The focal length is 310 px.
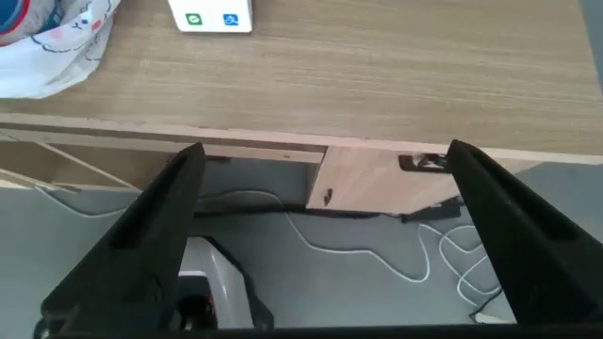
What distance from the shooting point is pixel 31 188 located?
1.012 m

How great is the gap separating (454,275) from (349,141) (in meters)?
0.905

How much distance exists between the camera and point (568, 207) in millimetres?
1145

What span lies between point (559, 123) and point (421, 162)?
17.6cm

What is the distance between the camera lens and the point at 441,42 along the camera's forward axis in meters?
0.418

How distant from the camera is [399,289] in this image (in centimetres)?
101.6

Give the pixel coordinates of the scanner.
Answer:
(212, 14)

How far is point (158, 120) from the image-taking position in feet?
1.180

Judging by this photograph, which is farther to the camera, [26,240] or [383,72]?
[26,240]

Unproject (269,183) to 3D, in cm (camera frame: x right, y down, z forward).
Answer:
(-10.6, 5.5, 107.4)

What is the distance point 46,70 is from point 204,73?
16.8cm

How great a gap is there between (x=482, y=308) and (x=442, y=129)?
0.933 m

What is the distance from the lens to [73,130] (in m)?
0.445

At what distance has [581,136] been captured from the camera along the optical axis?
39.2 centimetres

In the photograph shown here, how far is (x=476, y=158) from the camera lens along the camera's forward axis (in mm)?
110

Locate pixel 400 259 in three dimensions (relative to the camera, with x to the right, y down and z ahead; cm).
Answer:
(34.5, 31.6, 104.6)

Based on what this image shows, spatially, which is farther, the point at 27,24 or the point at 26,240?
the point at 26,240
